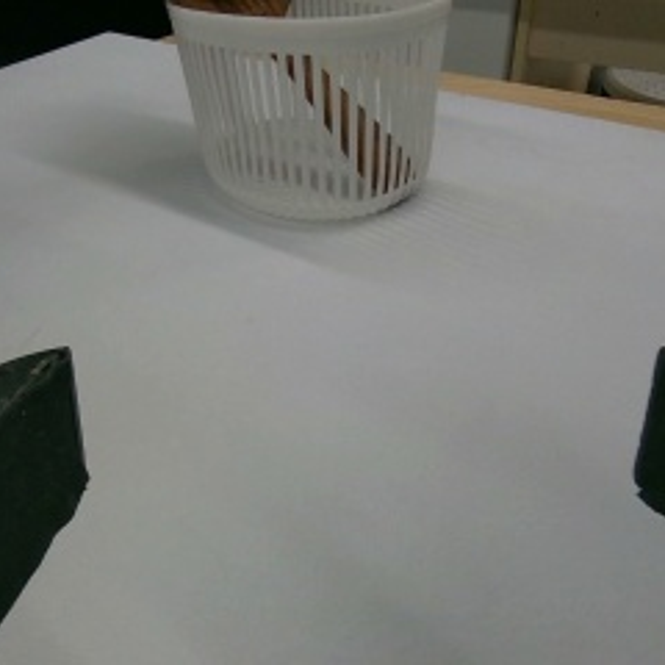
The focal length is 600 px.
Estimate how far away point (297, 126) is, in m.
0.267
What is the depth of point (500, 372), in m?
0.215
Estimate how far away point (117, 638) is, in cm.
15.3
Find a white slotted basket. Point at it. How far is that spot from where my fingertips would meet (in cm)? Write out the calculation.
Where the fingertips would meet: at (351, 366), depth ≈ 11.2 cm
White slotted basket: at (311, 81), depth ≈ 25.4 cm
Forward = object depth − fingertip depth = 25.4 − 11.2 = 14.2 cm
Right of the fingertips ≈ -0.5 cm
Down from the fingertips ≈ -11.2 cm
Straight-line distance = √(forward² + right² + down²) = √(14.2² + (-0.5)² + (-11.2)²) = 18.1 cm
